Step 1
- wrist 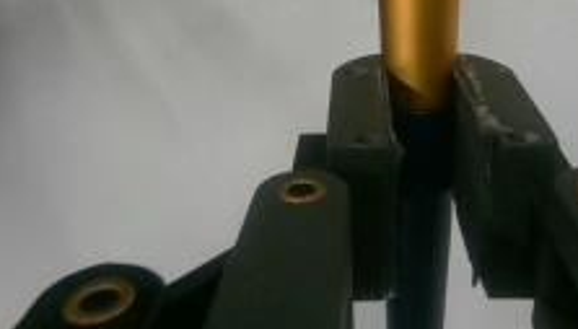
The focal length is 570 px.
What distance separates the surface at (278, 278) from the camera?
Somewhere near 6.0 centimetres.
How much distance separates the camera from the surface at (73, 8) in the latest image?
Depth: 40.0 centimetres.
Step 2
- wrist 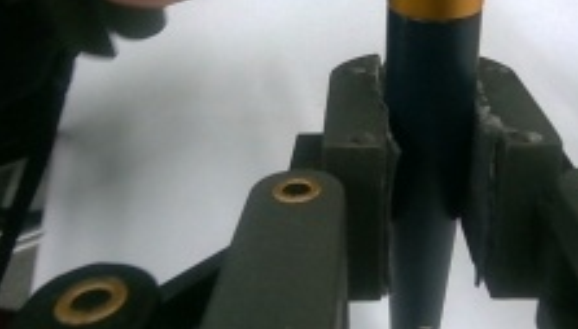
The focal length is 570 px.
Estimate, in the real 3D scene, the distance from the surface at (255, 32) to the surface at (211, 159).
Just about 12.1 centimetres.
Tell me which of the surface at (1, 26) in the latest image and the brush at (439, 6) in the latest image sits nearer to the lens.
The brush at (439, 6) in the latest image is closest.
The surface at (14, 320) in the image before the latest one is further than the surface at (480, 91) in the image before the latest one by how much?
The gap is 19.7 centimetres.
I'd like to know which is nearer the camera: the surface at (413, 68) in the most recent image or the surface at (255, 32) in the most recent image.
The surface at (413, 68) in the most recent image, by the look of it.
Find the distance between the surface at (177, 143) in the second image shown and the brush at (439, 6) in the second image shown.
The distance is about 25.7 centimetres.
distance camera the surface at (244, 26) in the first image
32.0 centimetres.
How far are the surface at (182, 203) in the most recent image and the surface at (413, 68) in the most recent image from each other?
Estimated: 21.6 centimetres.
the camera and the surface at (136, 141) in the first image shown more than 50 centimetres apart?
No.
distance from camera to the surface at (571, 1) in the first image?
I'd estimate 23.4 centimetres.
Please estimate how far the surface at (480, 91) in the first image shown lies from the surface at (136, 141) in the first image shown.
Looks like 24.9 centimetres.
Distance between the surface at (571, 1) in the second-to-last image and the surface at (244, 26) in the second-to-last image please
Just about 17.4 centimetres.
